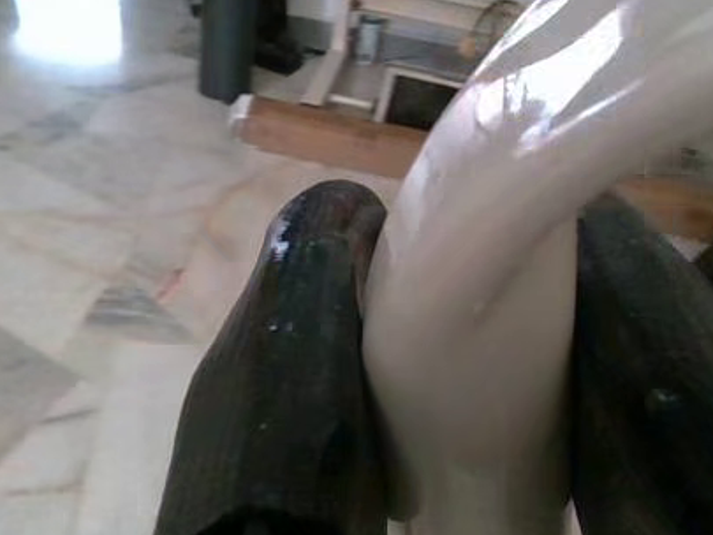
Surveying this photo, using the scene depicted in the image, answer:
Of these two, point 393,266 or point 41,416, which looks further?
point 41,416

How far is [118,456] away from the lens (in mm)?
876

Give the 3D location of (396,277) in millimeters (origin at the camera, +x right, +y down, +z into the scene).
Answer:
(3, 1, 60)

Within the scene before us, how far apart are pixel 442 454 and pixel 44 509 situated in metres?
0.876

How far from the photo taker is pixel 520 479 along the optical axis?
0.228 ft

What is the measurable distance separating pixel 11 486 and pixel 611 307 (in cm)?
91.1

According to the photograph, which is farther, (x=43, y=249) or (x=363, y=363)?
(x=43, y=249)

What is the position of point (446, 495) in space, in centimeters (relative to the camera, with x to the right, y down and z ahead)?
(0.9, 2.2, 7.0)

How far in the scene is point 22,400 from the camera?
0.907 meters

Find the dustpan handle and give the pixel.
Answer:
(574, 171)

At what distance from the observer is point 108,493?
84.6cm

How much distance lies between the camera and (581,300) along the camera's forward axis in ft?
0.214

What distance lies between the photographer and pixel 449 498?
0.232 feet

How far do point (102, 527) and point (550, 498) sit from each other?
2.783ft

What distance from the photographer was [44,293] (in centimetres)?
104.3

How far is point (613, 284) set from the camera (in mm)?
65
